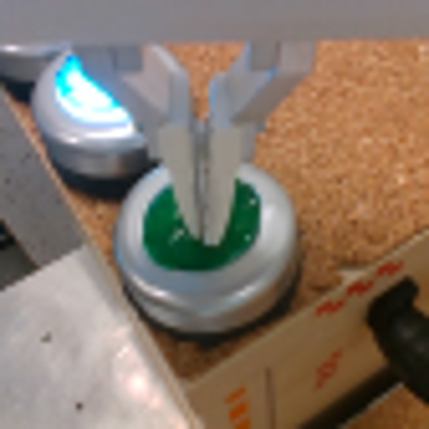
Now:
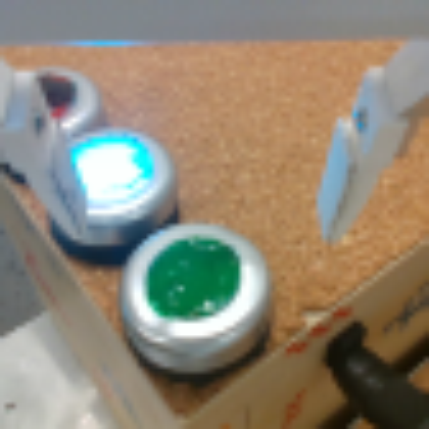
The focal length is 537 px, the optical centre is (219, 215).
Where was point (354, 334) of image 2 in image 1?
[404, 293]
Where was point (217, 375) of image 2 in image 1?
[231, 334]
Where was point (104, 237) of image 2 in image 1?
[105, 168]
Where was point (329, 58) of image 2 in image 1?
out of view
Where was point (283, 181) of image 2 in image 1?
[327, 106]
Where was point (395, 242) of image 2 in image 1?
out of view
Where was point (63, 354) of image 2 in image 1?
[99, 289]
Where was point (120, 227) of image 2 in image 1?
[122, 156]
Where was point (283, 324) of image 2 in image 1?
[314, 279]
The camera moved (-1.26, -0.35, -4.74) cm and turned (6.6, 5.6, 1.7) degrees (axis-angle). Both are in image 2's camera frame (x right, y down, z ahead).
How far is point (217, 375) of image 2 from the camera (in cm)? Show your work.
In image 1: (231, 334)
Lens distortion: small
With the camera's turn undone = (231, 334) rotated by (-6.6, -5.6, -1.7) degrees = (183, 402)
Parallax in x = 183 - 217 = -34 px
Pixels from centre = 183 - 219 = -36 px
Depth = (focal length · move right - pixels from centre · move ahead) / parallax = (537 · (-1.26) - (-36) · (-4.74)) / (-34) = (-676.62 - 170.64) / (-34) = -847.26 / (-34) = 24.9 cm
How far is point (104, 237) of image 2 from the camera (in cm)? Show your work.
In image 1: (105, 168)
Lens distortion: small
With the camera's turn undone = (105, 168) rotated by (-6.6, -5.6, -1.7) degrees = (49, 234)
Parallax in x = 49 - 104 = -55 px
Pixels from centre = 49 - 219 = -170 px
Depth = (focal length · move right - pixels from centre · move ahead) / parallax = (537 · (-1.26) - (-170) · (-4.74)) / (-55) = (-676.62 - 805.8) / (-55) = -1482.42 / (-55) = 27.0 cm
